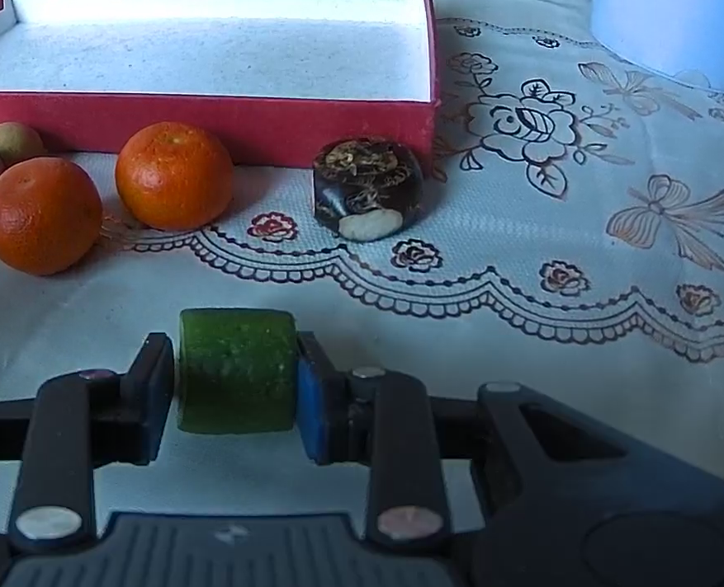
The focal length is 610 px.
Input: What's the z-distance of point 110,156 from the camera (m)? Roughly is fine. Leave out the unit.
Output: 0.25
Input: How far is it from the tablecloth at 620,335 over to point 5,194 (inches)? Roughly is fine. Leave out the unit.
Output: 8
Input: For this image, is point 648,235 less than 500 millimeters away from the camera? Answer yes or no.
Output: yes
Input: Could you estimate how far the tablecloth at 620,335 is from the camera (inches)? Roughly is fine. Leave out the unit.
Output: 7
